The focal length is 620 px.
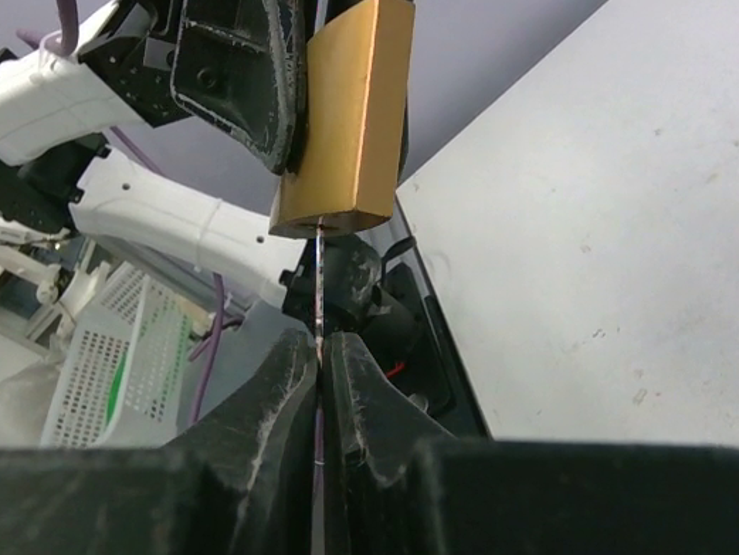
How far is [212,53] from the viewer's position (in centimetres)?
18.8

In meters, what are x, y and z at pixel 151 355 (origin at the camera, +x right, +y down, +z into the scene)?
(-0.300, 0.107, 0.829)

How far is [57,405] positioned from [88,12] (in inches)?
23.93

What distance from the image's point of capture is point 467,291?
595mm

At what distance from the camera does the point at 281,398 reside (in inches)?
3.86

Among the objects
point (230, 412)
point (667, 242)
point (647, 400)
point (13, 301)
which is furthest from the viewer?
point (13, 301)

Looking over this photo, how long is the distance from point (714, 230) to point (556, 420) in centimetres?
17.4

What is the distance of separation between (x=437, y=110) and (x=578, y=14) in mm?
194

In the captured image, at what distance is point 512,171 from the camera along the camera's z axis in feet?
2.117

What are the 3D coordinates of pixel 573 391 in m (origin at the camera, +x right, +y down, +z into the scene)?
(0.147, 0.082, 0.456)

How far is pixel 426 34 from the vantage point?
0.723 metres

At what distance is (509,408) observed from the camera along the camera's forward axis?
487mm

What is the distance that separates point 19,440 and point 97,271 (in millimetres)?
1490

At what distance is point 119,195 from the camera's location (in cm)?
49.4

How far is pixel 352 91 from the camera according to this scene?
12.6 cm

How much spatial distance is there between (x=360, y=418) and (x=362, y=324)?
0.454 metres

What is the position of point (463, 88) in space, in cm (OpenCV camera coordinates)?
(11.6, -23.5, 77.0)

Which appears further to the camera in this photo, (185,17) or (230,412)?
(185,17)

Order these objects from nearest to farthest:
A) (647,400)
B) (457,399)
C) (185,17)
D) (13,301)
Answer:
1. (185,17)
2. (647,400)
3. (457,399)
4. (13,301)

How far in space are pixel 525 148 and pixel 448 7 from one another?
0.649 feet

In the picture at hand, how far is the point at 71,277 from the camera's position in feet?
4.735

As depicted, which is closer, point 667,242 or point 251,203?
point 667,242

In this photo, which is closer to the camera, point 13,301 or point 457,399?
point 457,399
